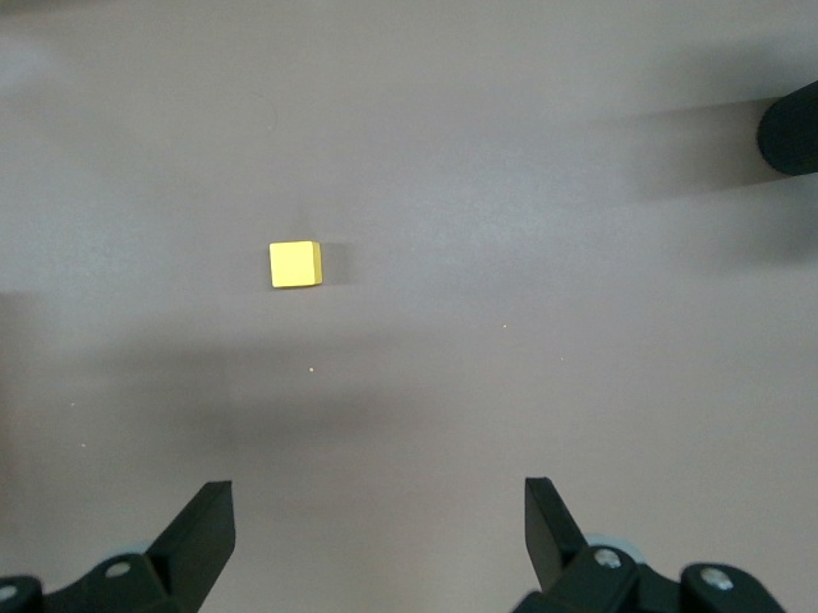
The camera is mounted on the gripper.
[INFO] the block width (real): 5.6 centimeters
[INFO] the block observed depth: 56.0 centimeters
